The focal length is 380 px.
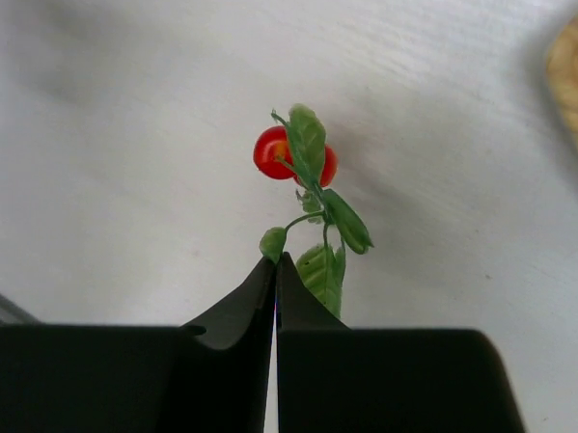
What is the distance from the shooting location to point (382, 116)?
8.58 inches

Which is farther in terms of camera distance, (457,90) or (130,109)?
(130,109)

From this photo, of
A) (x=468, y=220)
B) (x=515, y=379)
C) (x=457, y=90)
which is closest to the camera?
(x=457, y=90)

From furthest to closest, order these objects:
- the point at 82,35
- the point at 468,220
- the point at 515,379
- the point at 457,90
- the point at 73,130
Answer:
1. the point at 73,130
2. the point at 82,35
3. the point at 515,379
4. the point at 468,220
5. the point at 457,90

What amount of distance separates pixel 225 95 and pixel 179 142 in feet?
0.177

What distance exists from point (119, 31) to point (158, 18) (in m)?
0.038

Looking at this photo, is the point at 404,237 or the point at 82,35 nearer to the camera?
the point at 404,237

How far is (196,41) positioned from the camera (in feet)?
0.817

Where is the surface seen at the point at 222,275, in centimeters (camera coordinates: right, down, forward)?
(-5.4, 4.8, 31.0)

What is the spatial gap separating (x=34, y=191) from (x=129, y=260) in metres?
0.126

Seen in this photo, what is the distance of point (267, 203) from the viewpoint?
26.9 cm

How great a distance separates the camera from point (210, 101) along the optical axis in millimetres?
260

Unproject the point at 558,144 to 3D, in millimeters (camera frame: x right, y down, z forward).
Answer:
(137, -37, 188)

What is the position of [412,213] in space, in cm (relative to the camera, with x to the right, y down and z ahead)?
(7.6, -0.2, 23.0)

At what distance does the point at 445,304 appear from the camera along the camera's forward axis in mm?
242

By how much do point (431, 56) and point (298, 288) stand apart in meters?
0.159

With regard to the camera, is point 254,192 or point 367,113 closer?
point 367,113

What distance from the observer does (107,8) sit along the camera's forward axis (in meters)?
0.268

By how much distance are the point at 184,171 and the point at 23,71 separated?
17.7cm

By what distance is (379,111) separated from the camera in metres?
0.217

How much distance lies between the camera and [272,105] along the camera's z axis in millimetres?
242

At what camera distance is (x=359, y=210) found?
243 mm

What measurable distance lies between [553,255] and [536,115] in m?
0.078
